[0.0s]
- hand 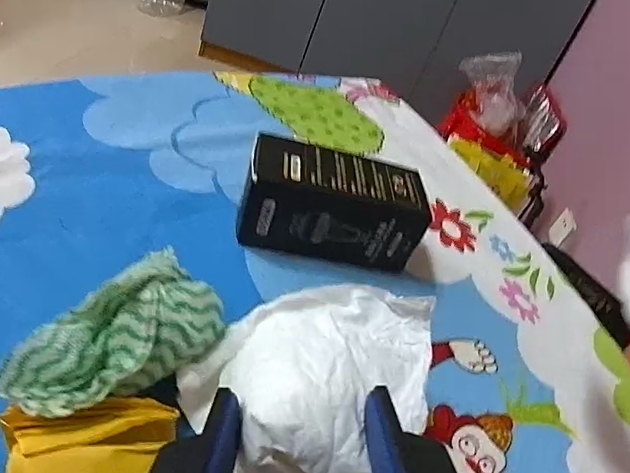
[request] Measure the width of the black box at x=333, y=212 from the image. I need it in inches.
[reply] About 2.1 inches
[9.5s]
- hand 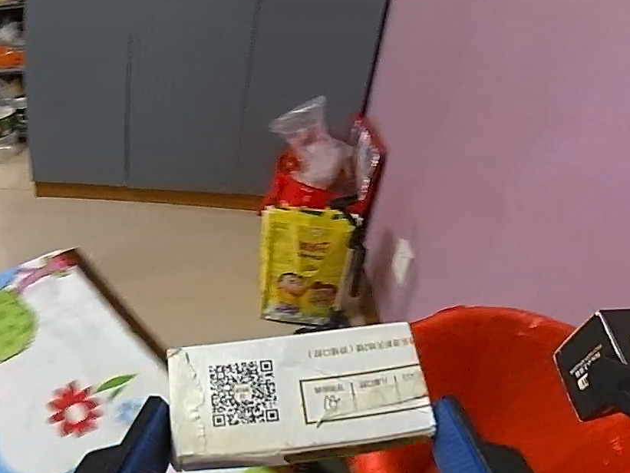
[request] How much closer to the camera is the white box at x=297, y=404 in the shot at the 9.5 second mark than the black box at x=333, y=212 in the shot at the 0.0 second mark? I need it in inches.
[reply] 3.6 inches
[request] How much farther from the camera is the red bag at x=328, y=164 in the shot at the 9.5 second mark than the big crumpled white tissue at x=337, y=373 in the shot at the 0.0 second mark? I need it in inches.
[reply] 53.4 inches
